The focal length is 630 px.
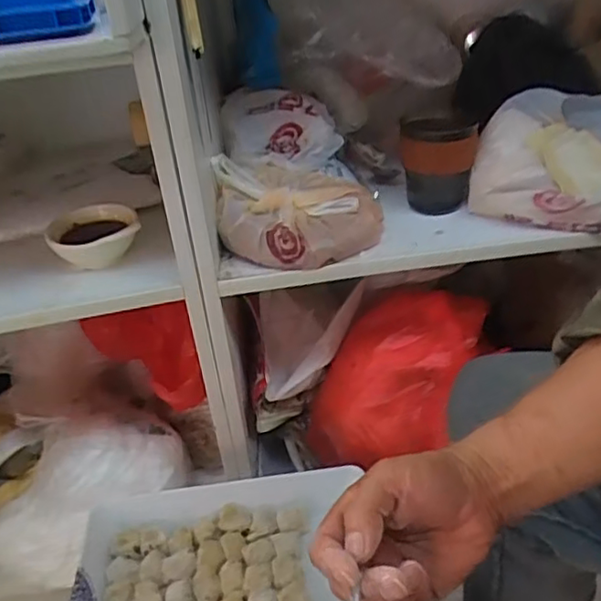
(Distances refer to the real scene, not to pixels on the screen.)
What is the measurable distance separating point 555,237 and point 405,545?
1.356ft

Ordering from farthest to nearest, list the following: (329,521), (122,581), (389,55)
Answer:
1. (389,55)
2. (122,581)
3. (329,521)

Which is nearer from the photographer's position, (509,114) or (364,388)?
(509,114)

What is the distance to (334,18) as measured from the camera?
0.673 m

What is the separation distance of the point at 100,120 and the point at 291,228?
396 millimetres

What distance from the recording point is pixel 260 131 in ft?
2.346

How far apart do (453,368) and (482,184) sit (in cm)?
23.0

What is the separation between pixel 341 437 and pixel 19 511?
1.471ft

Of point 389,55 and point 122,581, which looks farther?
point 389,55

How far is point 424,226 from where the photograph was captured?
72.2 cm

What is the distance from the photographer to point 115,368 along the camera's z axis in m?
1.046

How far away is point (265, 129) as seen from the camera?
71.6 cm

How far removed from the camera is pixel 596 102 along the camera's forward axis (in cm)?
71.5

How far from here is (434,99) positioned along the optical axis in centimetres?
72.5

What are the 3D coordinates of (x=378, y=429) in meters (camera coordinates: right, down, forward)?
(0.095, 0.158, 0.768)

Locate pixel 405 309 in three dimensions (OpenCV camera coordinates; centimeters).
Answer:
(13.8, 1.1, 83.3)

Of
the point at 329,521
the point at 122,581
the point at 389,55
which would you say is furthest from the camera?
the point at 389,55

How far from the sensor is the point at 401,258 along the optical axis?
2.224ft

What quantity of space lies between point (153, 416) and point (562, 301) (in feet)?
2.079

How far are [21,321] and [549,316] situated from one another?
71.2 cm

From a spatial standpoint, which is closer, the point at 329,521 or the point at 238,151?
the point at 329,521

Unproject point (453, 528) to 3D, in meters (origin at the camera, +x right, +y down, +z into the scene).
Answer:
(0.097, 0.144, 0.399)

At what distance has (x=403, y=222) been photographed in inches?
28.64
